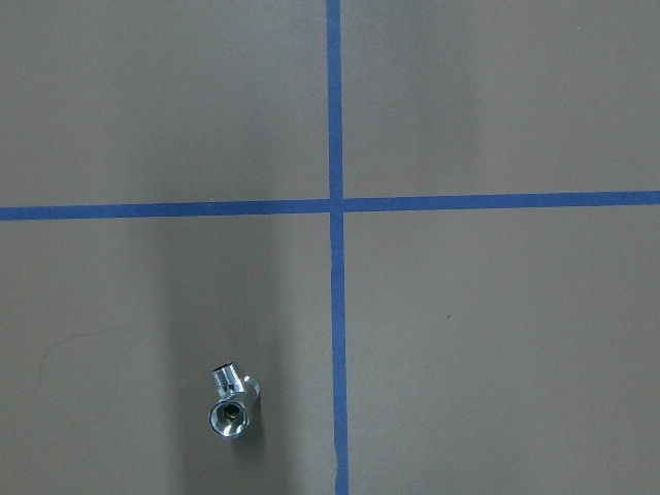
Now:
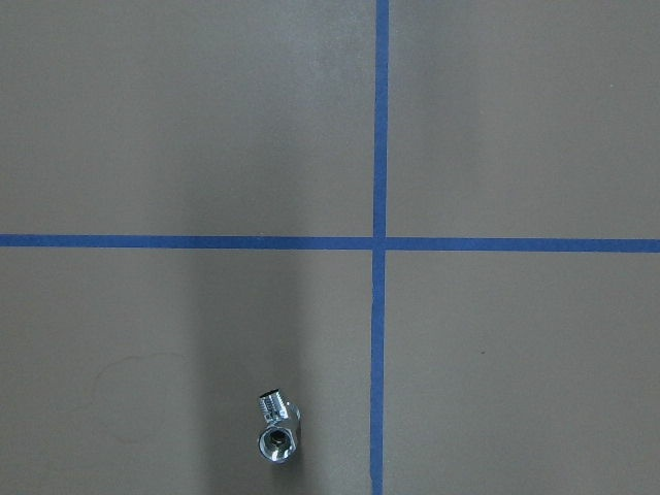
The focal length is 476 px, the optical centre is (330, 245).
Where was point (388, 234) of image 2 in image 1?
[345, 195]
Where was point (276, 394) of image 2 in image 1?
[230, 367]
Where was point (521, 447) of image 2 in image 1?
[491, 413]
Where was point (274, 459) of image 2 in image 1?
[227, 434]
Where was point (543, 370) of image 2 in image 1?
[513, 333]
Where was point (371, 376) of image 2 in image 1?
[333, 346]
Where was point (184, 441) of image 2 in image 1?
[138, 421]
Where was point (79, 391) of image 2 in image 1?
[25, 373]
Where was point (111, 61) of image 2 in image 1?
[41, 16]
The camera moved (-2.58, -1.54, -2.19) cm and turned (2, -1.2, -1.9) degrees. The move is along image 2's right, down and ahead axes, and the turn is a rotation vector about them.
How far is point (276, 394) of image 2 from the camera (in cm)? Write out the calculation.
Same point in image 1: (230, 367)
Lens distortion: small
Corrected for the turn = (230, 367) rotated by (-2, 1.2, 1.9) degrees = (235, 381)
Disparity in x = 235 - 276 = -41 px
Pixels from centre = 235 - 330 = -95 px
Depth = (focal length * move right - pixels from centre * move ahead) / disparity = (476 * (-2.58) - (-95) * (-2.19)) / (-41) = (-1228.08 - 208.05) / (-41) = -1436.13 / (-41) = 35.0 cm
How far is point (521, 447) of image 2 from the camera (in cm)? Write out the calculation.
Same point in image 1: (491, 413)
Lens distortion: small
Corrected for the turn = (491, 413) rotated by (-2, 1.2, 1.9) degrees = (498, 439)
Disparity in x = 498 - 521 = -23 px
Pixels from centre = 498 - 330 = 168 px
Depth = (focal length * move right - pixels from centre * move ahead) / disparity = (476 * (-2.58) - 168 * (-2.19)) / (-23) = (-1228.08 - (-367.92)) / (-23) = -860.16 / (-23) = 37.4 cm
